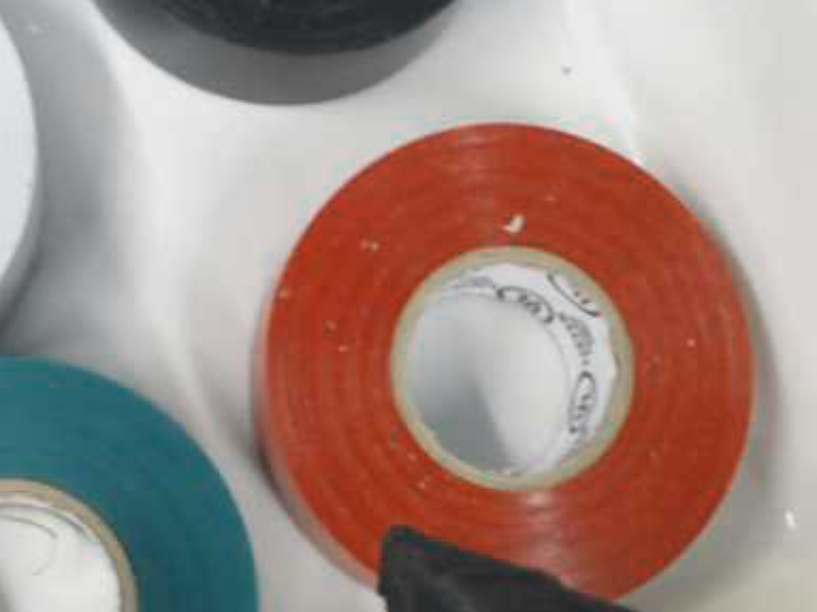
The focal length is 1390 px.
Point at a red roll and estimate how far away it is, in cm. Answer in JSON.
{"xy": [468, 207], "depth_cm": 20.7}
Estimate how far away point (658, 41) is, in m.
0.227
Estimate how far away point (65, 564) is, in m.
0.209
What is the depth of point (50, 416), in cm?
20.0
